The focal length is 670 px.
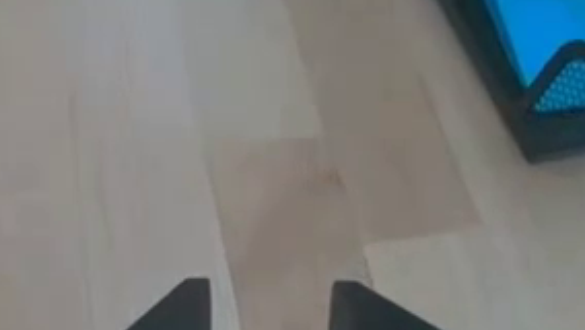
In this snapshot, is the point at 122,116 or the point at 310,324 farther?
the point at 122,116

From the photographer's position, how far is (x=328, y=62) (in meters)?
0.282

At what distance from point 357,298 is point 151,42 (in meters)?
0.200

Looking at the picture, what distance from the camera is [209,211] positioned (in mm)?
234

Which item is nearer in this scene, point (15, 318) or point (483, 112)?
point (15, 318)

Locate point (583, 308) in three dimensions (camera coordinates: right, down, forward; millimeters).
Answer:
(99, 50, 239)

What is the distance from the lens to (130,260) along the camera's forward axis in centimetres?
21.8

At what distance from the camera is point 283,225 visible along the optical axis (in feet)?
0.774

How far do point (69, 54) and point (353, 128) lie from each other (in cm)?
11.6

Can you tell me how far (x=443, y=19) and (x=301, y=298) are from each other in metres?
0.151

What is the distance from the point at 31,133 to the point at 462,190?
161mm

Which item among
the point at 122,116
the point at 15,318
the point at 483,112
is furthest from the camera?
the point at 483,112

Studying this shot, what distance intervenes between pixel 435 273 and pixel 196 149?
0.314ft

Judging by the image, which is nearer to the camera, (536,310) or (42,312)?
(42,312)

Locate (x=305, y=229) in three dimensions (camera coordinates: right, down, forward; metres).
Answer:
(0.004, 0.023, 0.236)

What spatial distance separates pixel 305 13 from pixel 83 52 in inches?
3.79

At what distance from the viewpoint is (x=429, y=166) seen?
262 millimetres

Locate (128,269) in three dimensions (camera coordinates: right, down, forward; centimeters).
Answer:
(-5.4, 3.5, 21.6)

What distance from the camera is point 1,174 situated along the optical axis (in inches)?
8.92

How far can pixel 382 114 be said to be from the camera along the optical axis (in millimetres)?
272

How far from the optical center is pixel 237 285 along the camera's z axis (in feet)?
0.722

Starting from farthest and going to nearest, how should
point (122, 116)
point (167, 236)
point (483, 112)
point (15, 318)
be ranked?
point (483, 112) → point (122, 116) → point (167, 236) → point (15, 318)

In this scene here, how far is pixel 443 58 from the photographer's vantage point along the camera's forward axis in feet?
0.965
